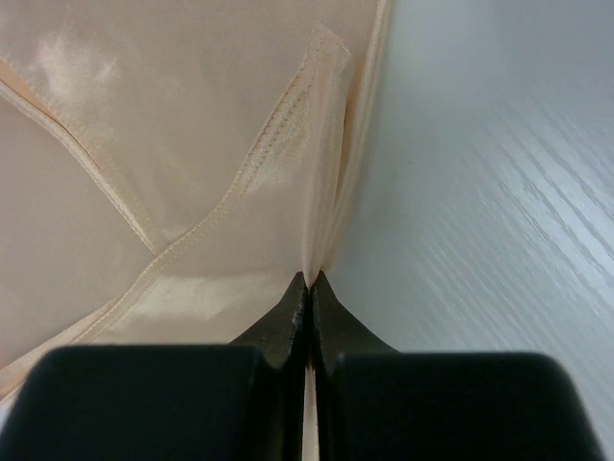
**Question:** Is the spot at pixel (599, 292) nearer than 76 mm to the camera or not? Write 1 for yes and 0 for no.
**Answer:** 0

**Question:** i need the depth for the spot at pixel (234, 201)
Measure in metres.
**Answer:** I'd say 0.160 m.

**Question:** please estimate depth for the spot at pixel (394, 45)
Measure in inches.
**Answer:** About 5.3 in from the camera.

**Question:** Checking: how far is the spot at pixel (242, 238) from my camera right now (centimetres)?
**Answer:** About 16.1 cm.

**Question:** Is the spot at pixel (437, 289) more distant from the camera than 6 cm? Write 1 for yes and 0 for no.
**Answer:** 1

